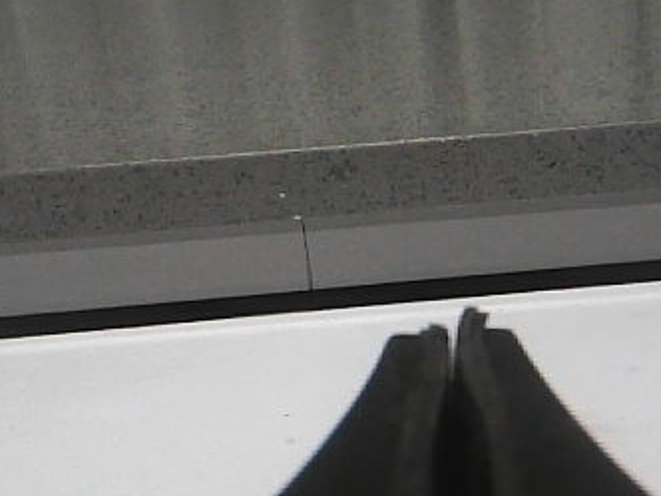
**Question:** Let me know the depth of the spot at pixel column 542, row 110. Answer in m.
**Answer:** 0.525

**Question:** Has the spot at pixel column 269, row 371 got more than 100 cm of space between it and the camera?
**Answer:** no

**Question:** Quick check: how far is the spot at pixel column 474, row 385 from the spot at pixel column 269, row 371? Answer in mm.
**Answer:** 405

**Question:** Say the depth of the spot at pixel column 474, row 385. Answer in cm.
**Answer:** 10.5

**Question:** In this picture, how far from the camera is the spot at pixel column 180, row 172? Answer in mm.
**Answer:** 519

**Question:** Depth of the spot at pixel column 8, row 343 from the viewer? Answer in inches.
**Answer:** 22.2

